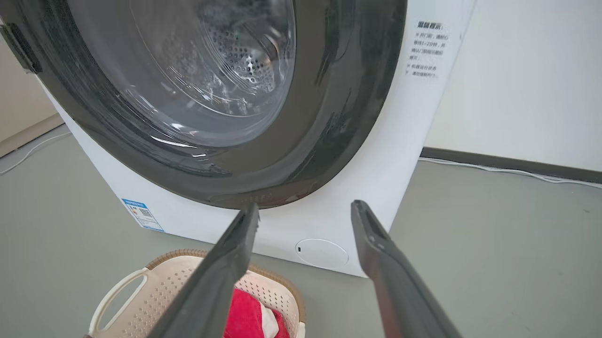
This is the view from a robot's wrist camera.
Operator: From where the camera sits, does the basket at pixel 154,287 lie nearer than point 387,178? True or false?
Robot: False
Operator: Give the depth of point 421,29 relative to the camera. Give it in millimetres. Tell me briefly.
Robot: Looking through the camera, point 421,29 is about 196 mm away.
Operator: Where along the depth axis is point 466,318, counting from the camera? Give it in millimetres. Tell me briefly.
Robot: The distance from the camera to point 466,318 is 443 mm.
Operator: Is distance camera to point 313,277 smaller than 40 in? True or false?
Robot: True
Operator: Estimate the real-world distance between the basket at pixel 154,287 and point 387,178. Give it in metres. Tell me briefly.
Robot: Measured in 3D, the distance from the basket at pixel 154,287 to point 387,178 is 0.454 m.
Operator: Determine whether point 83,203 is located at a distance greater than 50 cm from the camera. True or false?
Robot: True
